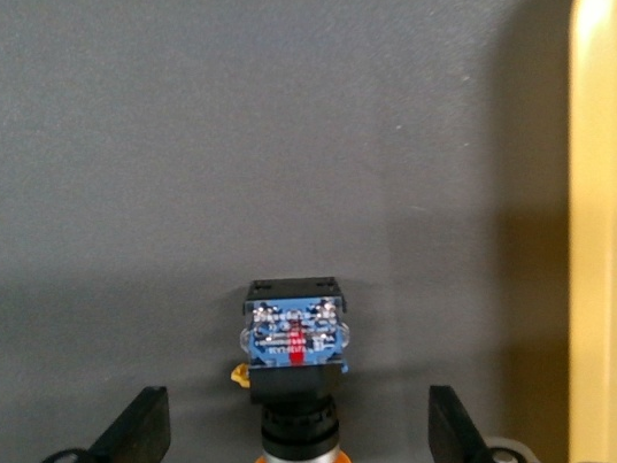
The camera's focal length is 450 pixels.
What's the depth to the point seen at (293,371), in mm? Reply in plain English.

Roughly 155 mm.

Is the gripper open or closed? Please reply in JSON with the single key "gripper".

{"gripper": "open"}

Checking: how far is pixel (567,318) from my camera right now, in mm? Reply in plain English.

About 185 mm from the camera.

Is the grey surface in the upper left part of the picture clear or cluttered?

Clear

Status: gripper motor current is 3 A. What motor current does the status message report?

3 A

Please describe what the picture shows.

The picture shows a small device with a black body and a blue and red label between two black gripper fingers, above a plain grey surface with a yellow edge along the right side.

